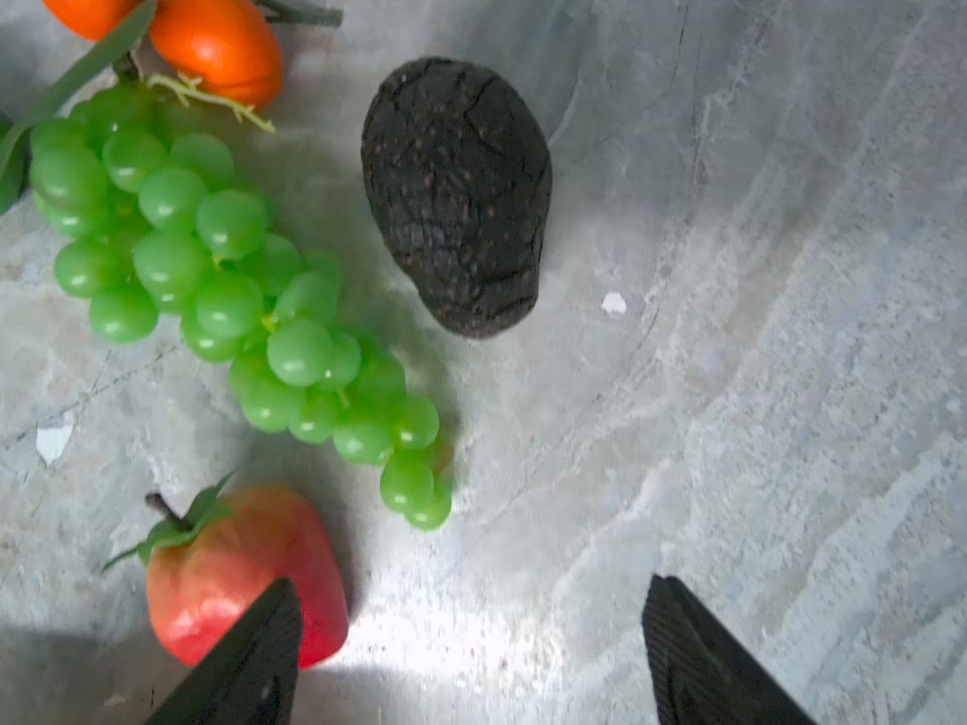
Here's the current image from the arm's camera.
> If the strawberry at (239, 567) were picked up and set down at the dark avocado, which way would it have moved across the image: left or right?
right
> Would the fingertips end up beyond the strawberry at (239, 567) if the gripper moved forward exactly 2 cm? True or false?
False
> When the dark avocado is moved to the strawberry at (239, 567), is the motion up or down in the image?
down
> Would 3.9 cm of travel straight ahead put the fingertips further forward than the dark avocado? True or false?
False
